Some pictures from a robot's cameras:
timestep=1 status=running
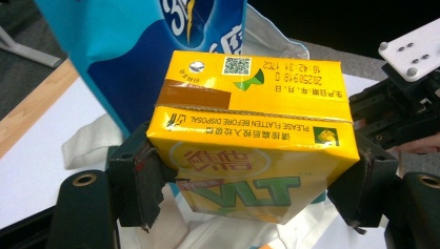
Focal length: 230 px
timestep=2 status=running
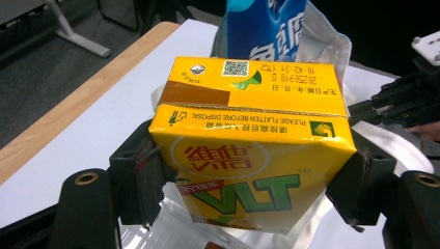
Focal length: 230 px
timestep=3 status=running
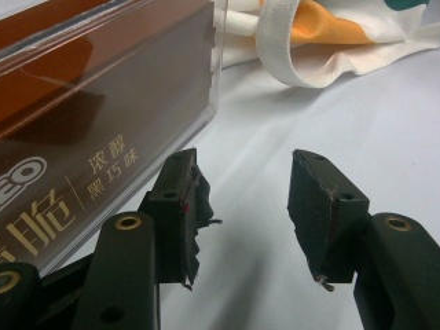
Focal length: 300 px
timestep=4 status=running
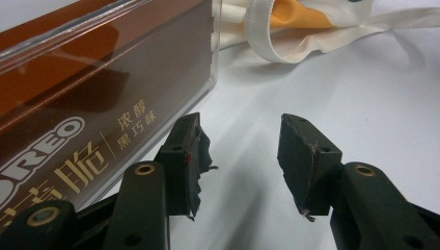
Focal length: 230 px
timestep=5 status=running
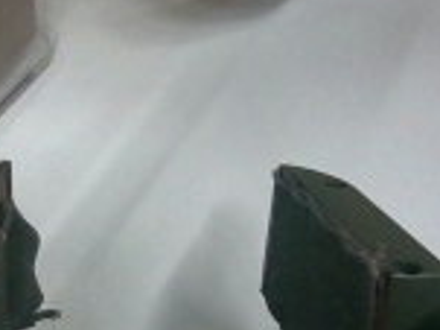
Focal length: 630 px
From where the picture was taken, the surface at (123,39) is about 6.4 inches away.
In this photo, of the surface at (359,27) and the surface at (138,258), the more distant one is the surface at (359,27).
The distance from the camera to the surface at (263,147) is 5.9 inches.
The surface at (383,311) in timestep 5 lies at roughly 2.9 inches from the camera.
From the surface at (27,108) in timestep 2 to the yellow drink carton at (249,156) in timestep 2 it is 60.5 inches.
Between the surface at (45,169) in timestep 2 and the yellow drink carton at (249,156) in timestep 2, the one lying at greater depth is the surface at (45,169) in timestep 2.
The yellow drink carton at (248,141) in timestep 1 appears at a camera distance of 2.9 inches.
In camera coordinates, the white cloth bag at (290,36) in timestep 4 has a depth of 7.9 inches.
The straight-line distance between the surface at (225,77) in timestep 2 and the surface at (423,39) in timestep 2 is 11.9 inches.
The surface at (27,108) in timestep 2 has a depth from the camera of 47.3 inches.
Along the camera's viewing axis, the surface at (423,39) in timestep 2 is 10.3 inches out.
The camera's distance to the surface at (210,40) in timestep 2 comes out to 19.4 inches.
